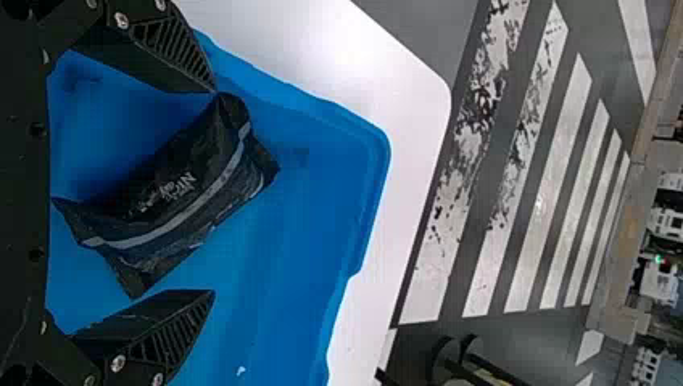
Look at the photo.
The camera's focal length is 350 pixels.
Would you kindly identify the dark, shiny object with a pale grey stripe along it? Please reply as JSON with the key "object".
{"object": "packet"}
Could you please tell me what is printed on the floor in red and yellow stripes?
The floor stripes are white, on grey.
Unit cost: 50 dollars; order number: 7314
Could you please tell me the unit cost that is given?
The unit cost is 50 dollars.
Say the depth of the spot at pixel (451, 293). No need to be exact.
~2.2 m
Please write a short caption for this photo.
A robot gripper reaching over a container
